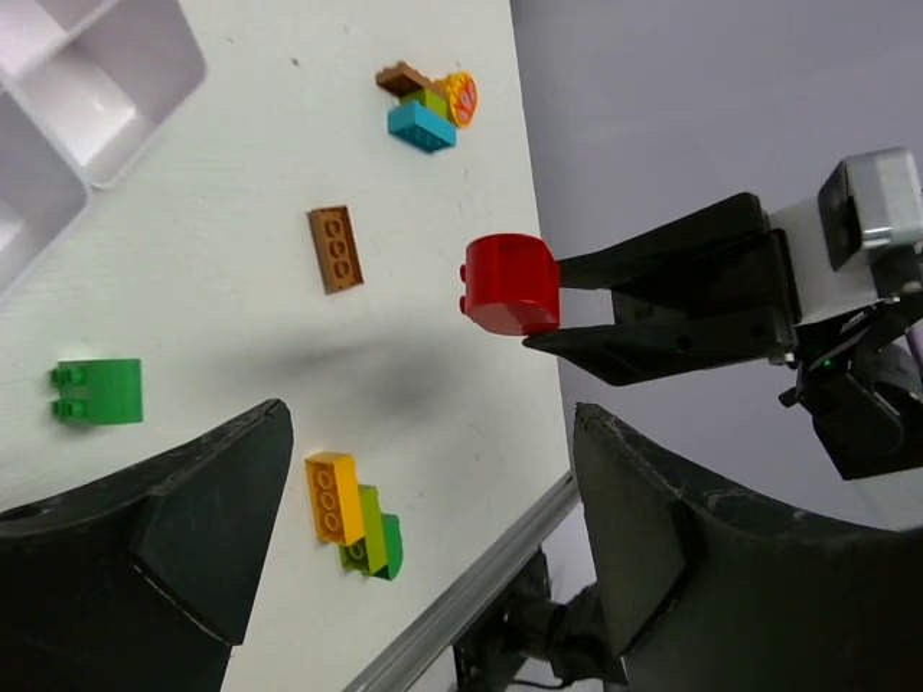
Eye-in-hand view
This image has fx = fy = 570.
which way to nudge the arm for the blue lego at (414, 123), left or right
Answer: left
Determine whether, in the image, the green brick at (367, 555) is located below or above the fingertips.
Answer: Below
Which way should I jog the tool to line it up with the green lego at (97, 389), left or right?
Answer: left
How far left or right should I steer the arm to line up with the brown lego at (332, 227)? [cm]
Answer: 8.9 left
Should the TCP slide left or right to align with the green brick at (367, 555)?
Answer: left
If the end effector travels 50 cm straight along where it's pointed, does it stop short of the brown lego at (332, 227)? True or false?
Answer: False
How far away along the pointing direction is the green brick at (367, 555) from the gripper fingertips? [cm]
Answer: 7.0
